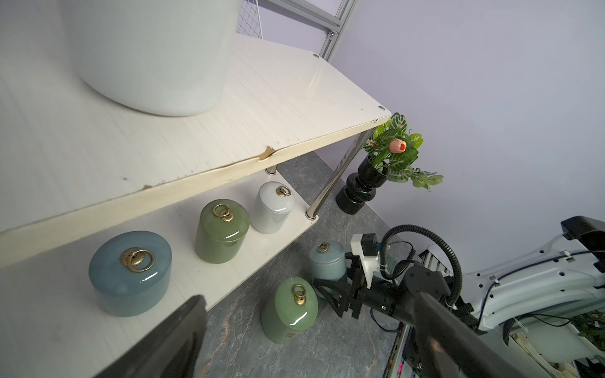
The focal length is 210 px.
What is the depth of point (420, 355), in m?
0.089
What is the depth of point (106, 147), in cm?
9.3
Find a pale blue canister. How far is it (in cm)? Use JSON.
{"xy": [129, 268], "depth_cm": 23.1}
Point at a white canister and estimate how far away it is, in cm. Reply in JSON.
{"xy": [274, 203], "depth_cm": 39.1}
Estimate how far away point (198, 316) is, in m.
0.093
